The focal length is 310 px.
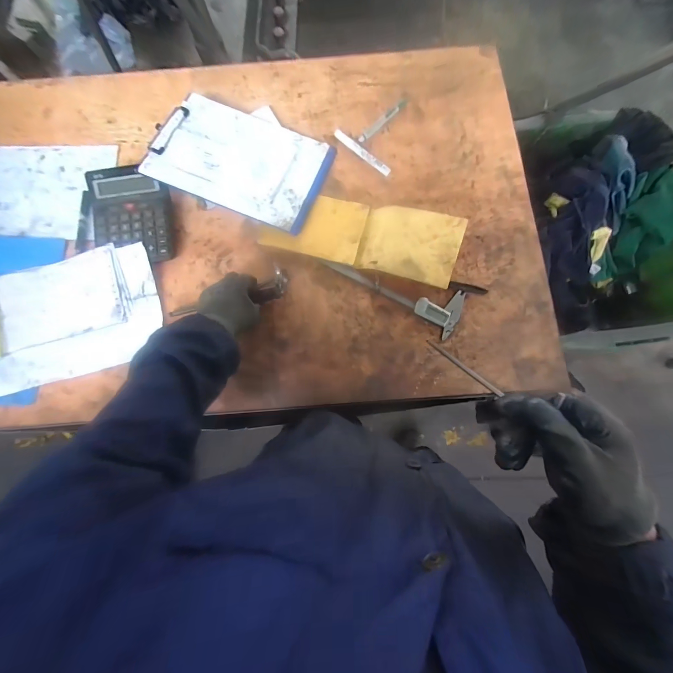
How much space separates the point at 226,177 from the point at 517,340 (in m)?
0.61

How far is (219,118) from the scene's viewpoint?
608mm

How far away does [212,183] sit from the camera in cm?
57.4

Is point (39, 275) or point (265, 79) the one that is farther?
point (265, 79)

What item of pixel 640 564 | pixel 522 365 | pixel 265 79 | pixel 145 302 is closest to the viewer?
pixel 640 564

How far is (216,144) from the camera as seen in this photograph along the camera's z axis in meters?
0.60

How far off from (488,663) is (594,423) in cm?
18.2

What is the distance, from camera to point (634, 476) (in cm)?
23.6

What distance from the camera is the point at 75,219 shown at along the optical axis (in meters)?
0.62

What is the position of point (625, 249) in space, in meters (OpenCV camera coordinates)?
(0.660, -0.200, 0.682)

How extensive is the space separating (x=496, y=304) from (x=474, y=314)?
1.61 inches

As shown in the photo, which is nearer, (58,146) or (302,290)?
(302,290)

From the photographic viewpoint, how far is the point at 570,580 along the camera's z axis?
0.927 feet

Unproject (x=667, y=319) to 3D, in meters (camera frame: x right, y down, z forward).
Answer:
(0.702, -0.038, 0.636)

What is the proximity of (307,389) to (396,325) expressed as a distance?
0.629 feet

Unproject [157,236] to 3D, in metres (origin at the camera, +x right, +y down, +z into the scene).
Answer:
(-0.331, -0.188, 0.581)

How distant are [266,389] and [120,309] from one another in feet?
1.00

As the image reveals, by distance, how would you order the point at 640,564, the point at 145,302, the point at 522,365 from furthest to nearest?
the point at 145,302
the point at 522,365
the point at 640,564

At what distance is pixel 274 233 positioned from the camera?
1.915 feet

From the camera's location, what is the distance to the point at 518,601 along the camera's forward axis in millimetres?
227

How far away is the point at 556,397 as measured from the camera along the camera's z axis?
0.25 m

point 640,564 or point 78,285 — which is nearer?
point 640,564

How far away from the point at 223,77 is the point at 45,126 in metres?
0.38
